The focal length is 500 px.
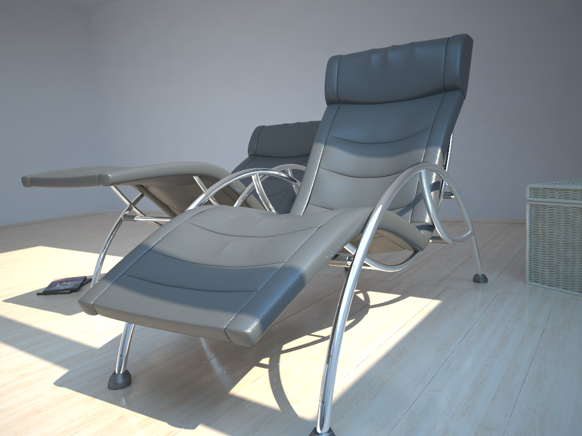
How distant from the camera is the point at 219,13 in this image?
19.7 feet

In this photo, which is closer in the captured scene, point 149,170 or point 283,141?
point 149,170

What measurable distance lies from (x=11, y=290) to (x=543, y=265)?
2991mm

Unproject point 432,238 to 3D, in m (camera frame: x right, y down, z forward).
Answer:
(0.65, 0.09, 2.32)

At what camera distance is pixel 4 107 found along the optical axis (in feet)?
20.5

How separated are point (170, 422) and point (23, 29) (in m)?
6.61

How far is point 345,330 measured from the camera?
206 centimetres

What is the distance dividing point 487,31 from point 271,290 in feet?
13.6

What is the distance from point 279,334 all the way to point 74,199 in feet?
19.4

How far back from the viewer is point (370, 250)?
6.67 ft

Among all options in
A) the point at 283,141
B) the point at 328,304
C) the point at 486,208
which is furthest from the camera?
the point at 486,208

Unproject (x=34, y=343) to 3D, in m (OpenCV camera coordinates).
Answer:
(-1.06, 0.52, 2.09)

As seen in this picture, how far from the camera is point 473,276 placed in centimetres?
279

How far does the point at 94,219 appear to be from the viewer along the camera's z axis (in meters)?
6.68

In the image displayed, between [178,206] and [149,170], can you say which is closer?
[149,170]

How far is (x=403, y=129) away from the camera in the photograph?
93.9 inches

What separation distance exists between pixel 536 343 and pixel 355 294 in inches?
36.7

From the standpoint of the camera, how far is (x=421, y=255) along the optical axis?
3393 millimetres

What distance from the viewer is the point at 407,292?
2543mm

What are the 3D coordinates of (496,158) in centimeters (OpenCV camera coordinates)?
(186, -54, 456)

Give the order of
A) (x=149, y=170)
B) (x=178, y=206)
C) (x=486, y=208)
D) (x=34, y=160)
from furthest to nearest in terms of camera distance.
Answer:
(x=34, y=160), (x=486, y=208), (x=178, y=206), (x=149, y=170)

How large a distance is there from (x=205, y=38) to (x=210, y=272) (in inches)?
212
